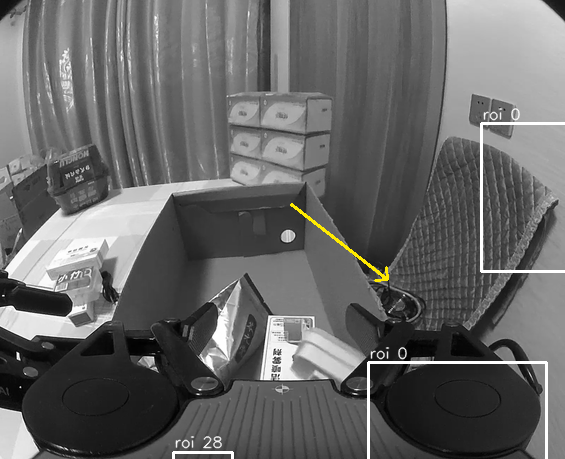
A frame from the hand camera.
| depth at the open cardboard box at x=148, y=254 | 27.4 cm |
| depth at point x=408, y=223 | 90.9 cm |
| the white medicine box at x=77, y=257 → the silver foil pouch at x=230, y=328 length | 33.2 cm |
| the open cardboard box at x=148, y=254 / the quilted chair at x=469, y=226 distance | 69.3 cm |
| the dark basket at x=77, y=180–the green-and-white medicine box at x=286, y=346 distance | 71.6 cm |
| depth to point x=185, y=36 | 110.7 cm |
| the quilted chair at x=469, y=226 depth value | 55.1 cm |
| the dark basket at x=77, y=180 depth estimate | 57.6 cm |
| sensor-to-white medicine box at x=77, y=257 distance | 37.0 cm |
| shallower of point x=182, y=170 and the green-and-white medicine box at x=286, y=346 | the green-and-white medicine box at x=286, y=346 |
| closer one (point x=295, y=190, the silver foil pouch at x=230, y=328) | the silver foil pouch at x=230, y=328 |
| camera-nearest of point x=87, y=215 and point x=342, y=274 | point x=342, y=274 |
